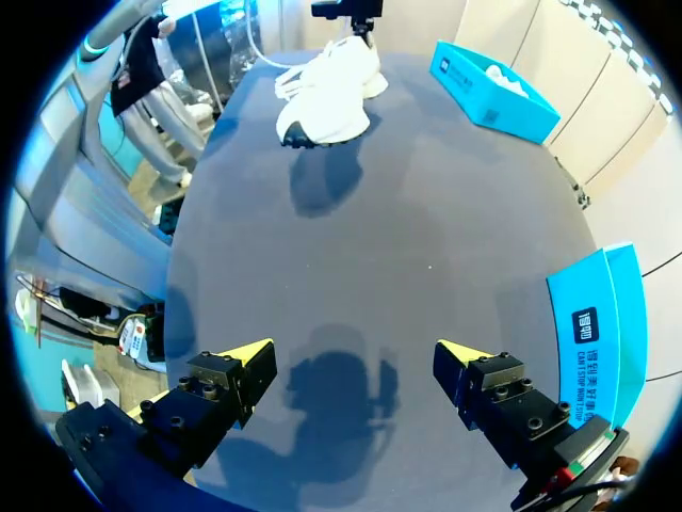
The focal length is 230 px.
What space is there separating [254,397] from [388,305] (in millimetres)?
212

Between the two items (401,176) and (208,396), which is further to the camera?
(401,176)

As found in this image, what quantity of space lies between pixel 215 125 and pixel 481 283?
64.4 cm

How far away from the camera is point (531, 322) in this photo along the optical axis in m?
0.27

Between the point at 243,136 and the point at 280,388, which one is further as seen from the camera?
the point at 243,136

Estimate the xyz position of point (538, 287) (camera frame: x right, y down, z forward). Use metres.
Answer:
(0.319, 0.044, 0.295)

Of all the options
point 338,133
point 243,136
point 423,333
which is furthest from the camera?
point 243,136

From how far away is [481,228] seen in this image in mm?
323

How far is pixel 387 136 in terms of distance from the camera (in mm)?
383

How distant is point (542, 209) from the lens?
35.9 cm

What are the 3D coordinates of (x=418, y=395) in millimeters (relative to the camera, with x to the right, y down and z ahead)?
(77, 165, 237)

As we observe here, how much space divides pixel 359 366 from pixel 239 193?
1.033 feet

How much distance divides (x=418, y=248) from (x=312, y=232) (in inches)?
5.81

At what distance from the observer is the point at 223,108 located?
4.655 feet

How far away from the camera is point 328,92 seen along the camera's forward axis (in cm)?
19.5

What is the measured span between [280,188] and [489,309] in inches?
14.39

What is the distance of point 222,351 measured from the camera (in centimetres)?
23.8

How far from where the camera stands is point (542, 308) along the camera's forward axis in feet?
0.93

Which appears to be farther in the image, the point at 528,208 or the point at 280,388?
the point at 528,208

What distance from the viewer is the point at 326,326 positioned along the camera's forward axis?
261mm

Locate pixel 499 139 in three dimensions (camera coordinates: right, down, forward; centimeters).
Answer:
(37.0, -31.9, 42.9)

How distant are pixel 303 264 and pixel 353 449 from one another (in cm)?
25.2

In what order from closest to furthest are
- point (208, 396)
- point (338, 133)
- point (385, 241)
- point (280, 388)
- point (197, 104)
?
point (208, 396), point (338, 133), point (280, 388), point (385, 241), point (197, 104)
